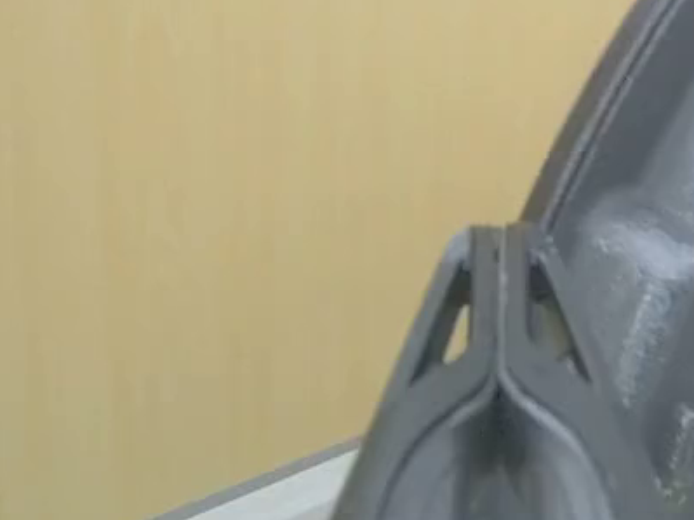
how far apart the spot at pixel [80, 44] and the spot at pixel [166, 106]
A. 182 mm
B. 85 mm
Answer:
B
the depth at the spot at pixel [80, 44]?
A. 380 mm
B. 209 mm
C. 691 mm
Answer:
C
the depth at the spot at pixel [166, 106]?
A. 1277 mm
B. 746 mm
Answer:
B
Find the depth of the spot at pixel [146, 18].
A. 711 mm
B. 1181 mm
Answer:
A
